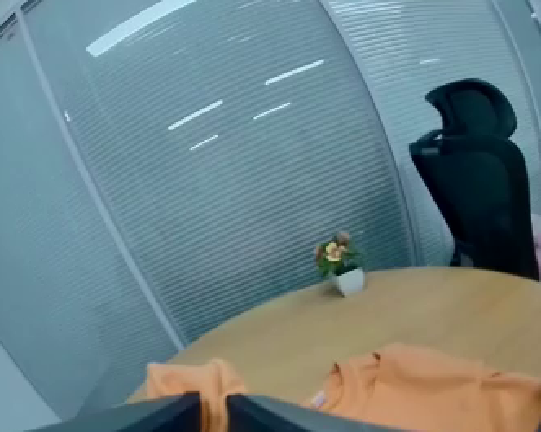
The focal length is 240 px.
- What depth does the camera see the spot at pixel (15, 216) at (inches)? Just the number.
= 29.2
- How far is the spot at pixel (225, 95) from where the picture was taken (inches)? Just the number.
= 34.1
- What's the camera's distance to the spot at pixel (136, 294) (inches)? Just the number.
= 33.7
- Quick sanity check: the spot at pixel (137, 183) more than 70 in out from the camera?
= Nope
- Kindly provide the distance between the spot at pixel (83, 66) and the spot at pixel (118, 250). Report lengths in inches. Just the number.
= 30.2
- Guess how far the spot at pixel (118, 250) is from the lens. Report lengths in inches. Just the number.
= 32.8
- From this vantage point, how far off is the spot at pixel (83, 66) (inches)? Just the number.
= 30.0
